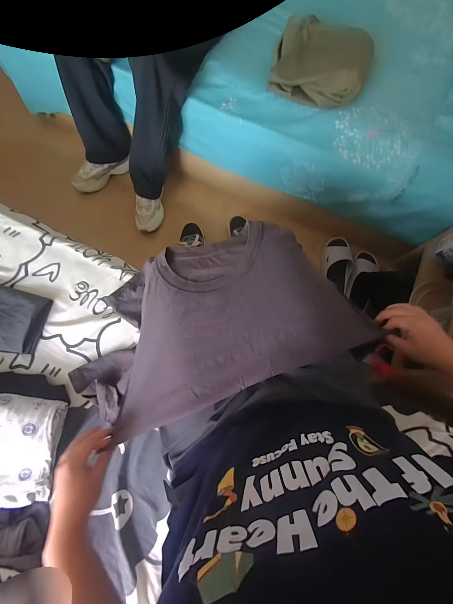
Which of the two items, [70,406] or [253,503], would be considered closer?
[253,503]

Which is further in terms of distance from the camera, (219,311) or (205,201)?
(205,201)

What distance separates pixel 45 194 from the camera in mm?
1086

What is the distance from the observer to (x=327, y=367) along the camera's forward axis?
1.320ft

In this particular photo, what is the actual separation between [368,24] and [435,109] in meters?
0.45

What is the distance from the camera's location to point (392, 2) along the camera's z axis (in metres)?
0.90

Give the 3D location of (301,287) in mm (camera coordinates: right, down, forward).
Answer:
(137, -27, 442)

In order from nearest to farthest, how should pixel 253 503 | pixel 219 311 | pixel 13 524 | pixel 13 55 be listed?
pixel 253 503
pixel 219 311
pixel 13 524
pixel 13 55

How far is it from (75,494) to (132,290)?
15.76 inches

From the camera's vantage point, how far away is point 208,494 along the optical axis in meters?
0.29

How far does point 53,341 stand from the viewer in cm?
58.3

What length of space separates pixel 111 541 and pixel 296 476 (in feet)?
1.69

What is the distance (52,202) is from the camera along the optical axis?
109.0cm

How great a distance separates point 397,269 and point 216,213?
0.78 metres

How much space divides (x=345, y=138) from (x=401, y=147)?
6.28 inches

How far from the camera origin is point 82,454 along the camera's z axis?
1.266 feet

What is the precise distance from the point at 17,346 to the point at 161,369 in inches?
15.15

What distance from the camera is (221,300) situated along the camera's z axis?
1.456 ft

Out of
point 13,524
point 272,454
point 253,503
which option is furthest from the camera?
point 13,524

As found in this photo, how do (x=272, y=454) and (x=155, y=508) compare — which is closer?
(x=272, y=454)

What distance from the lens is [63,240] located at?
0.65 m

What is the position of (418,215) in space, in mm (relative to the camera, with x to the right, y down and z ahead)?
(618, -278, 780)

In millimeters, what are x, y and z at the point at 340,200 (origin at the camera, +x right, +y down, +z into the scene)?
(404, -360, 855)
